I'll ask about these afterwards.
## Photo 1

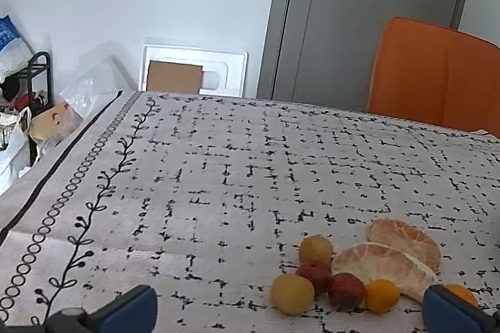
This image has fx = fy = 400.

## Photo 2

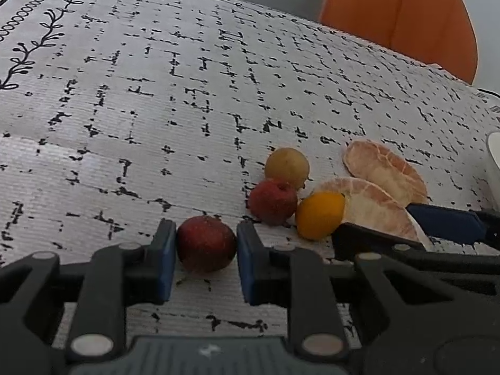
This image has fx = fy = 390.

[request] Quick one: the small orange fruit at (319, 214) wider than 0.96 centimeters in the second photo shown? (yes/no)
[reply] Yes
